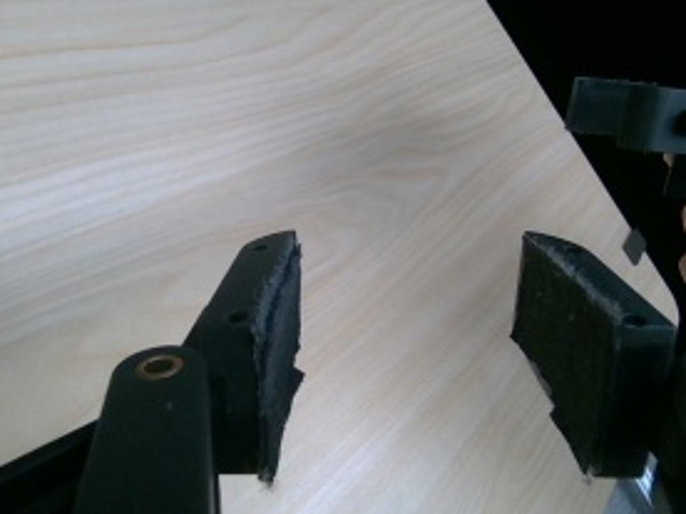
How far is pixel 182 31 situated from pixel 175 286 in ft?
0.462

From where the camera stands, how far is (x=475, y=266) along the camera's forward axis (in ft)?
1.154

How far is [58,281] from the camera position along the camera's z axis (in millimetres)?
204

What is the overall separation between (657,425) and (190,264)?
0.657 feet

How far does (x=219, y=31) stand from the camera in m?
0.296

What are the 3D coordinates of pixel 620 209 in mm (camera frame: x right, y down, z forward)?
(275, -47, 522)

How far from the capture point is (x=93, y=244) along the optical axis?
217 mm

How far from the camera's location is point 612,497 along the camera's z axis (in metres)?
0.347

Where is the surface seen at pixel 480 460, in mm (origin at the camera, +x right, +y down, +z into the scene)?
(75, 111, 294)

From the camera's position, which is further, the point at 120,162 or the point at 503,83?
the point at 503,83

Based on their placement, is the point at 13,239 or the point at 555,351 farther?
the point at 13,239

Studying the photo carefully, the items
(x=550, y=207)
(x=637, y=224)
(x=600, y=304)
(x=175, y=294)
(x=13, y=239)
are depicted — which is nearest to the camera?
(x=600, y=304)

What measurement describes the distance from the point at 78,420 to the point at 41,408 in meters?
0.013

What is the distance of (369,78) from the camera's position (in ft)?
1.176

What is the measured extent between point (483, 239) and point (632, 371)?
30.5 cm

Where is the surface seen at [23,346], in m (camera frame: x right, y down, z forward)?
(-0.111, 0.031, 0.191)

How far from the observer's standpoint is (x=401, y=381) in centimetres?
28.2

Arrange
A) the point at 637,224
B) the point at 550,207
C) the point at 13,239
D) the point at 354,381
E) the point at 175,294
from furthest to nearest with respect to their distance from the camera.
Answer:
the point at 637,224, the point at 550,207, the point at 354,381, the point at 175,294, the point at 13,239

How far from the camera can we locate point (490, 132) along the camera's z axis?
1.394 feet

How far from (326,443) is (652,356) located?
0.196 metres

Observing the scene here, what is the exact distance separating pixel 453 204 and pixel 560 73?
31.5 centimetres

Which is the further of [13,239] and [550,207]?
[550,207]

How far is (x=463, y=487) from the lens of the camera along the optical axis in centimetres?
28.0
